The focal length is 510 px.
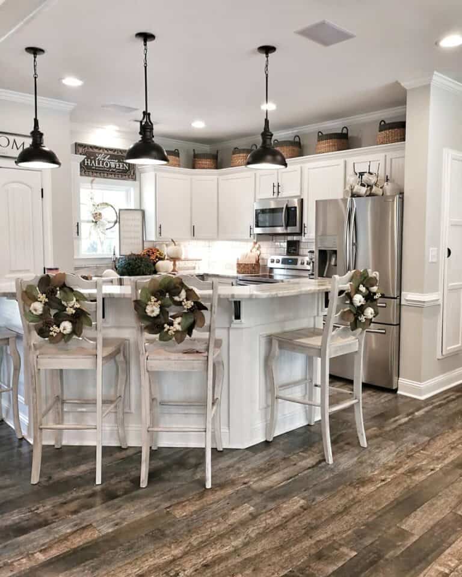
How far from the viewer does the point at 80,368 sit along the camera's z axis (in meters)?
2.94

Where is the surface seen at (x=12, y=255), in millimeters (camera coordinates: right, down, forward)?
(-2071, -317, 4828)

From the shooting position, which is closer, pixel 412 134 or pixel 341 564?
pixel 341 564

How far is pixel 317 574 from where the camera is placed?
2133 mm

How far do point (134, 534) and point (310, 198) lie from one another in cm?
429

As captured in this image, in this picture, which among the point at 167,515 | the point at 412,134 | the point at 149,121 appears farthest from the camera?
the point at 412,134

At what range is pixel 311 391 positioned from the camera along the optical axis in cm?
381

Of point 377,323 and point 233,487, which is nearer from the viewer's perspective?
point 233,487

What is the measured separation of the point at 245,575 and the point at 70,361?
58.4 inches

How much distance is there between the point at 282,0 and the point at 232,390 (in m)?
2.40

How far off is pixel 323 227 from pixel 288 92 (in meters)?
1.36

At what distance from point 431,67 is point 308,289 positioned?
2.22 metres

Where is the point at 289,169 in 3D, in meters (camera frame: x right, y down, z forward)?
(0.69, -1.41, 6.01)

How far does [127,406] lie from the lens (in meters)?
3.42

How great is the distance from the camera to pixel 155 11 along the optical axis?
3096mm

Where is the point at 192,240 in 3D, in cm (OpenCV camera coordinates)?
(-54, -67, 716)

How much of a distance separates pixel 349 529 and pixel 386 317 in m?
2.58

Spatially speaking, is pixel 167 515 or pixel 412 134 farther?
pixel 412 134

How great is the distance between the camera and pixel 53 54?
3.81 m

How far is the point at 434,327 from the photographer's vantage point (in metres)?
4.67

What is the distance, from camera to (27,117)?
488 centimetres

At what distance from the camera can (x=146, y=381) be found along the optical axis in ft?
9.36

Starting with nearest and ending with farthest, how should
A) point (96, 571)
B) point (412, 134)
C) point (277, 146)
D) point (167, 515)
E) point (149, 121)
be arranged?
1. point (96, 571)
2. point (167, 515)
3. point (149, 121)
4. point (412, 134)
5. point (277, 146)
